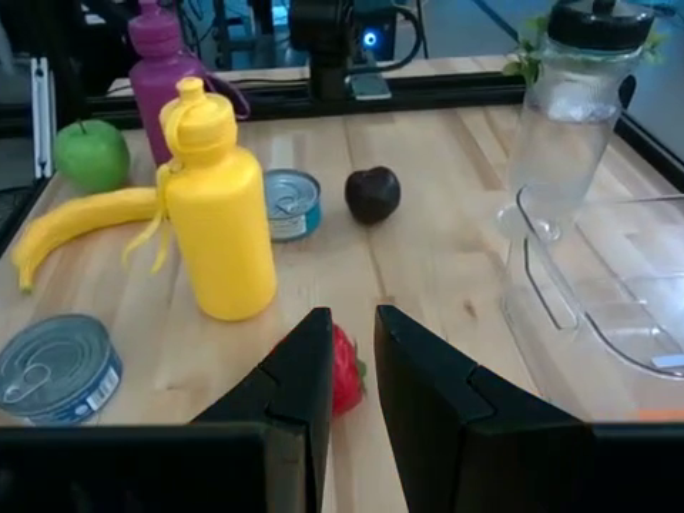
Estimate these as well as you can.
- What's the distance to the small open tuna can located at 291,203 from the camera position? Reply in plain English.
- The camera is 46.4 centimetres from the small open tuna can located at 291,203.
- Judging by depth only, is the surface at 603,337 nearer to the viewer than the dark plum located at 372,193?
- yes
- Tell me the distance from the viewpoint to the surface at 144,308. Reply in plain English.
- 40.2 centimetres or so.
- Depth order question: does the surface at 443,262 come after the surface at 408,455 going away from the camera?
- yes
